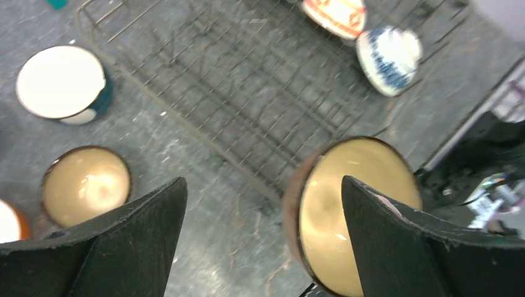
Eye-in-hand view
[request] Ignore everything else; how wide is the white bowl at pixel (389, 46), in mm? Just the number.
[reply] 100
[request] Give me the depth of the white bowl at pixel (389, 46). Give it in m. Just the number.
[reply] 0.391
